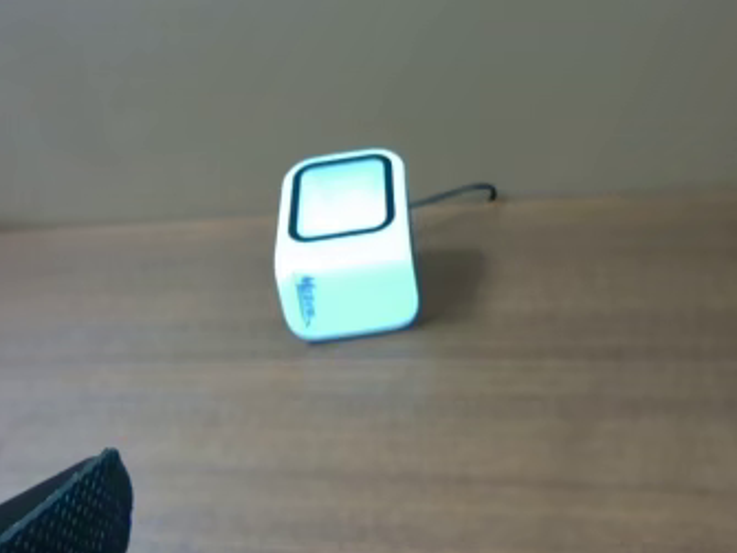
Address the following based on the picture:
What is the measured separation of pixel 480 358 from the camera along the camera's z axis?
0.432 m

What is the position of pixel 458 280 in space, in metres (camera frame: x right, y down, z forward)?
(0.067, 0.003, 0.517)

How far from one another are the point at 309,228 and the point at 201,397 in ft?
0.409

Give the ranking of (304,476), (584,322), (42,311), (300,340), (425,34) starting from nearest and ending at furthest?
(304,476) → (584,322) → (300,340) → (425,34) → (42,311)

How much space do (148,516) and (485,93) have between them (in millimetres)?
393

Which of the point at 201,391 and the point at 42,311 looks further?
the point at 42,311

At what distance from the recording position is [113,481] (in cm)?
9.8

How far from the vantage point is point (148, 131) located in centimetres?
69.6

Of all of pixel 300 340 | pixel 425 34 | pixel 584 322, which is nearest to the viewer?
pixel 584 322

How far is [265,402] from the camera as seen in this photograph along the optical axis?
443mm

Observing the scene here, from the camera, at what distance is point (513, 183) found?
24.14 inches

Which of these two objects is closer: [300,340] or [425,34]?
[300,340]

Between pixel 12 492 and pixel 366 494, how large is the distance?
0.201 meters

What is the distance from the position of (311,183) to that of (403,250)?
0.096 metres

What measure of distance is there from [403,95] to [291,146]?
0.120 meters

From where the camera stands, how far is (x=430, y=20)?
56.0cm

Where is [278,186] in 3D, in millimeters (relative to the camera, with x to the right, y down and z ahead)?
(-82, -86, 686)

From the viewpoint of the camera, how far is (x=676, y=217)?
0.531m

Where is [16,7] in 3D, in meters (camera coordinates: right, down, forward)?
(-0.309, -0.240, 0.668)

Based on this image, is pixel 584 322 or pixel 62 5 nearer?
pixel 584 322

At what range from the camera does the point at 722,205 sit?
53.2 centimetres

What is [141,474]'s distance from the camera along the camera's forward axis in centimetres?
41.0

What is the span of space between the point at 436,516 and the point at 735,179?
1.296 ft
